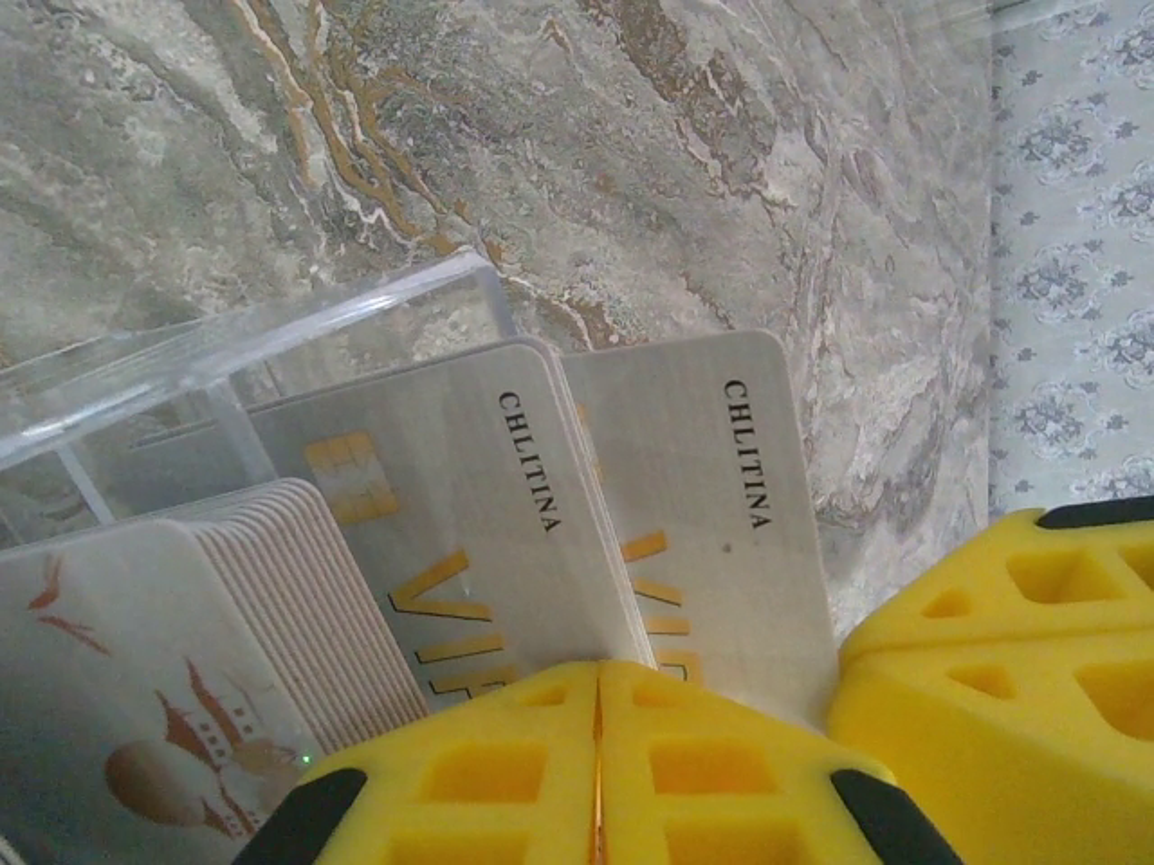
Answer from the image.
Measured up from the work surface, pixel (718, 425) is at 89 mm.
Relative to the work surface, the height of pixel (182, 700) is 55 mm.
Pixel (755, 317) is 0 mm above the work surface.
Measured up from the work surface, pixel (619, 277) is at 0 mm.
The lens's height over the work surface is 131 mm.
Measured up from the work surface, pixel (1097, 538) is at 121 mm.
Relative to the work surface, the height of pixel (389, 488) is 58 mm.
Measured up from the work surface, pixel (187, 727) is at 54 mm.
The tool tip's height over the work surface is 71 mm.
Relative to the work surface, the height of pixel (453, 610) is 61 mm.
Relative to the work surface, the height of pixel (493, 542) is 67 mm.
